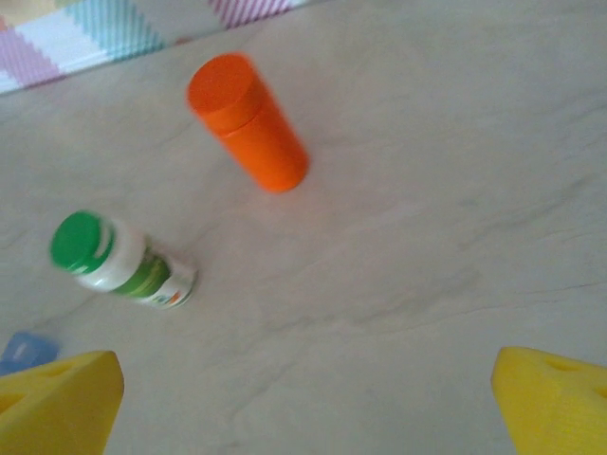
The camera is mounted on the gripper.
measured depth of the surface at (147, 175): 0.393 m
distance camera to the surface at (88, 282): 0.249 m
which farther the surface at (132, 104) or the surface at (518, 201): The surface at (132, 104)
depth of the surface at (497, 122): 0.280 m
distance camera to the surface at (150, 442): 0.281 m
